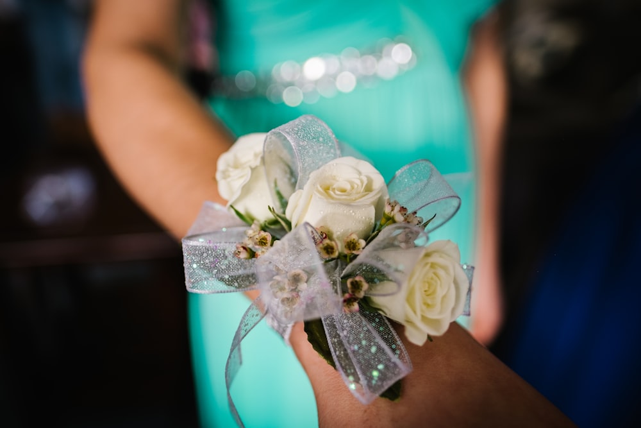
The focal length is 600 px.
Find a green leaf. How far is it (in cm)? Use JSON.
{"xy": [326, 352], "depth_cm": 28.3}
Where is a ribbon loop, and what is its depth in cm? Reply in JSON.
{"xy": [297, 279], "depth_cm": 27.2}
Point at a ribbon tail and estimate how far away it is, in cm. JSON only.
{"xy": [366, 352], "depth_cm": 27.3}
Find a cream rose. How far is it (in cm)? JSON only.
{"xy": [429, 293], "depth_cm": 26.0}
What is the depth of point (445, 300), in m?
0.260
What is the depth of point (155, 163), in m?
0.406
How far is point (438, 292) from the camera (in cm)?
25.8
